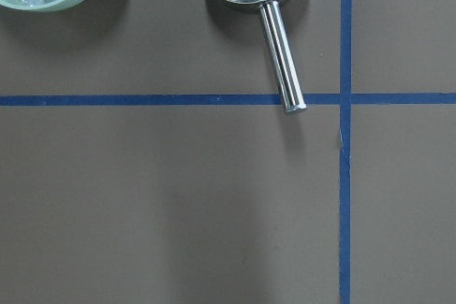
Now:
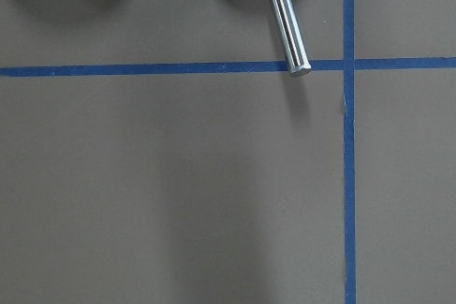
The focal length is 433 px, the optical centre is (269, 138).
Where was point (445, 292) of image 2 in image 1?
out of view
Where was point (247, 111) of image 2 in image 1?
[242, 145]
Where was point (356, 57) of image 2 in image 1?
[352, 91]
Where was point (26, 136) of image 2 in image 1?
[17, 166]
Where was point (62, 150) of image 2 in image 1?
[53, 181]
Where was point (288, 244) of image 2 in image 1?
[282, 280]
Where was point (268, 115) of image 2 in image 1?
[262, 149]
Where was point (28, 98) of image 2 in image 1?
[19, 128]
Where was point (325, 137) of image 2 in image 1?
[320, 172]
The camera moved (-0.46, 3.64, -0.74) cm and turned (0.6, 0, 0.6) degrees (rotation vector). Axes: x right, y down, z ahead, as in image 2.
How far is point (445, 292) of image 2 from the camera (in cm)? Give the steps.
Match in image 1: out of view, so can't triangulate
Depth ≈ 39.8 cm
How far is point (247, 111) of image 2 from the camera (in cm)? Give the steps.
Match in image 1: (242, 145)
Lens distortion: small
With the camera's turn undone = (242, 145) rotated by (-0.6, 0, -0.6) degrees = (242, 150)
Parallax in y = 150 - 111 = 39 px
Pixels from centre = 150 - 138 = 12 px
Depth = (focal length * move down - pixels from centre * move ahead) / parallax = (433 * 3.64 - 12 * (-0.74)) / 39 = (1576.12 - (-8.88)) / 39 = 1585 / 39 = 40.6 cm
